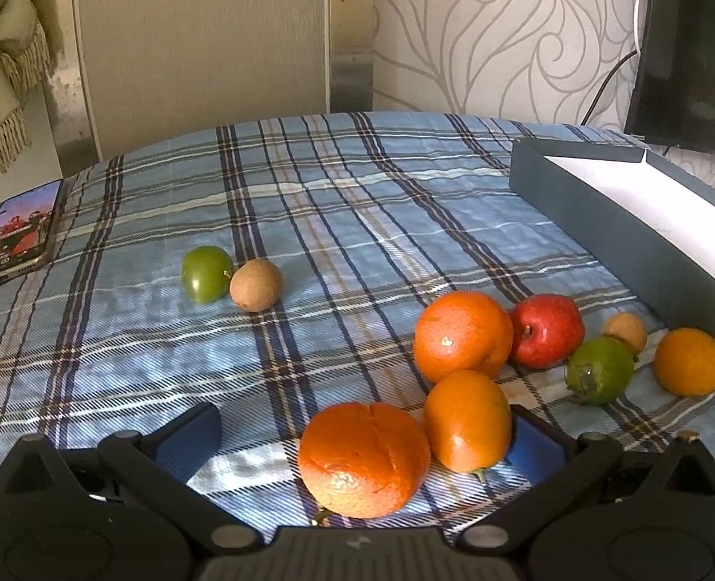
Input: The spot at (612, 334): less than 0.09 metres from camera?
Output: No
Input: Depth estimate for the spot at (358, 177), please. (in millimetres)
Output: The camera is 328 millimetres from the spot at (358, 177).
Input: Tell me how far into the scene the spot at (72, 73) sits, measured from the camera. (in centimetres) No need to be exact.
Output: 35 centimetres.
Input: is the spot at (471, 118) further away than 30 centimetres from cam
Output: Yes
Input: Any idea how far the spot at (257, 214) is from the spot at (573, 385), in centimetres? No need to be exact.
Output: roughly 22 centimetres
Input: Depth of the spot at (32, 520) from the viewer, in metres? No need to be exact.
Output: I'd estimate 0.05 metres.
